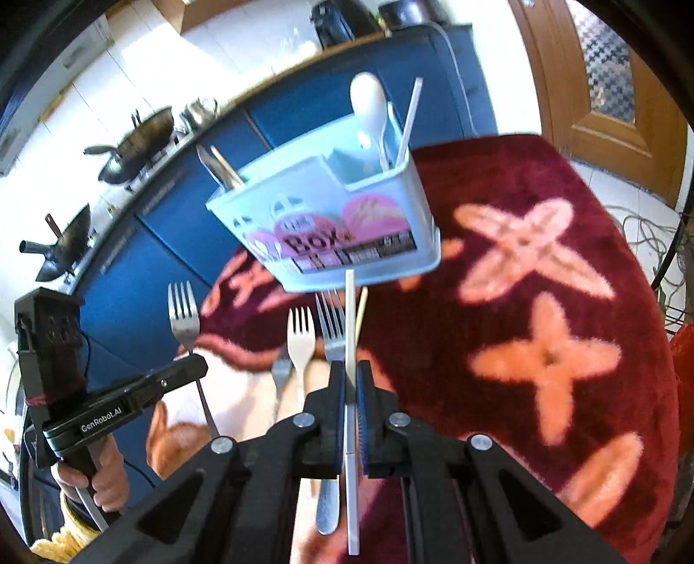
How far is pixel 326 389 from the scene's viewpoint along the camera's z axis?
0.100 m

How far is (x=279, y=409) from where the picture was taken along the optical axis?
211 millimetres

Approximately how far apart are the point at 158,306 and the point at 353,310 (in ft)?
2.375

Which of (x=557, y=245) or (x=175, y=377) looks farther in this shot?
(x=557, y=245)

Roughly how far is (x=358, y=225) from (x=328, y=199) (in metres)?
0.033

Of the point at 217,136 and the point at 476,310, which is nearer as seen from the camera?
the point at 476,310

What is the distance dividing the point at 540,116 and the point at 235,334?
160.9 centimetres

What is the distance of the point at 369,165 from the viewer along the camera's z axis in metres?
0.219

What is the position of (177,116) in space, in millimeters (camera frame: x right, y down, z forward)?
(-698, -755, 720)

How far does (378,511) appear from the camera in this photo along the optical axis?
0.131 metres

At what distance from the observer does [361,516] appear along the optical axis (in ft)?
0.435

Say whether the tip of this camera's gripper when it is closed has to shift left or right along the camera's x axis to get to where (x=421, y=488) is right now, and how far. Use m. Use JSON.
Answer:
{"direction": "right", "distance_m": 0.017}

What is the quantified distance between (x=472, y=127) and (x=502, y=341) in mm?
1341

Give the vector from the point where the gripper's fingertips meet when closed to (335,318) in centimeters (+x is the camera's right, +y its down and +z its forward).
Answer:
(-1.2, -2.1, 10.2)

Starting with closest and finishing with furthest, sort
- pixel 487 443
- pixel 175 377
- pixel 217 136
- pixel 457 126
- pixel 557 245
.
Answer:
pixel 487 443 → pixel 175 377 → pixel 557 245 → pixel 217 136 → pixel 457 126

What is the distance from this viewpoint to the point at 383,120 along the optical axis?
17.3cm

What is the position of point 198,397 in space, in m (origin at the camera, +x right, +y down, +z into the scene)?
(-0.179, 0.115, 0.267)

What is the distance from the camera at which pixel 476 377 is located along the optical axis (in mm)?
157

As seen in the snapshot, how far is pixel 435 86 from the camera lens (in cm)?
78.6

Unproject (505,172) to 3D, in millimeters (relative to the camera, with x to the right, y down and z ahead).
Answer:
(200, -162, 265)

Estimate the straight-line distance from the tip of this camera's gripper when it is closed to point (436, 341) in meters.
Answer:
0.086

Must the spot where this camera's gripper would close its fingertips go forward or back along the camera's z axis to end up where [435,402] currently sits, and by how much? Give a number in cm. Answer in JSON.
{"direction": "forward", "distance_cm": 3.1}

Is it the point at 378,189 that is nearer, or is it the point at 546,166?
the point at 378,189

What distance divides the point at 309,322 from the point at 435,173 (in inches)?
10.40

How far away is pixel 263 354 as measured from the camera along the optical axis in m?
0.260

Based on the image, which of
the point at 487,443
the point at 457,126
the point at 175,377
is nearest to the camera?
the point at 487,443

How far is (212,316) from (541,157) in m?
0.524
